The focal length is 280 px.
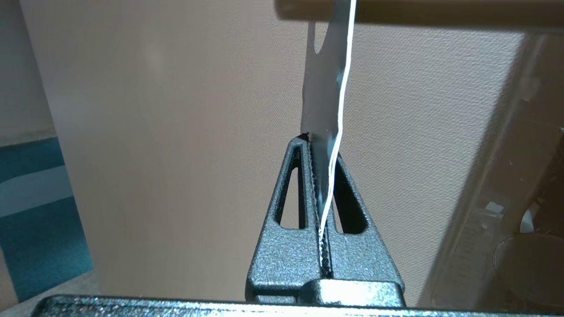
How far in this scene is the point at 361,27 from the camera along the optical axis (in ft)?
0.545

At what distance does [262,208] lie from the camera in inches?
10.63

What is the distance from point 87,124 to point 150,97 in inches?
11.45

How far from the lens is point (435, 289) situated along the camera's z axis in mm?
178

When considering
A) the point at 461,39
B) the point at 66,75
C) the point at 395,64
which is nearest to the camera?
the point at 461,39

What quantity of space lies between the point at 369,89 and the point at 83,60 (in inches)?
19.52

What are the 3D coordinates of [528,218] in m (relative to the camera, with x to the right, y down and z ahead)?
(0.109, 0.026, 0.125)

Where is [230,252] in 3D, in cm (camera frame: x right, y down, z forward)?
(-6.1, 10.8, 32.7)

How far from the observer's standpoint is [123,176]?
0.490m

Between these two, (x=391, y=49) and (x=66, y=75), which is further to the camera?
(x=66, y=75)

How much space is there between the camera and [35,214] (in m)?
1.568

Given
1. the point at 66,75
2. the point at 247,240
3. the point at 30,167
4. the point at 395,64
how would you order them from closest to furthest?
1. the point at 395,64
2. the point at 247,240
3. the point at 66,75
4. the point at 30,167

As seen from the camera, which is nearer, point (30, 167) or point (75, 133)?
point (75, 133)

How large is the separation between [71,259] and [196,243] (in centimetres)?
129.3

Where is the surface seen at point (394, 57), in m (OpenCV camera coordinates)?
(0.062, -0.057, 0.159)

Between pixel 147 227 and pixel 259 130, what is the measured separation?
1.128 feet

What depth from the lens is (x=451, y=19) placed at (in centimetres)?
13.7

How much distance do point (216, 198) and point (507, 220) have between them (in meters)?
0.257

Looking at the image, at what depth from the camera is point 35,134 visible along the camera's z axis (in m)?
2.642

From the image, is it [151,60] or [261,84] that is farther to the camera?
[151,60]

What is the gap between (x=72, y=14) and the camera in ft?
1.451

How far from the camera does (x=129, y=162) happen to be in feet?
1.492

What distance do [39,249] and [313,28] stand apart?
1.714 m
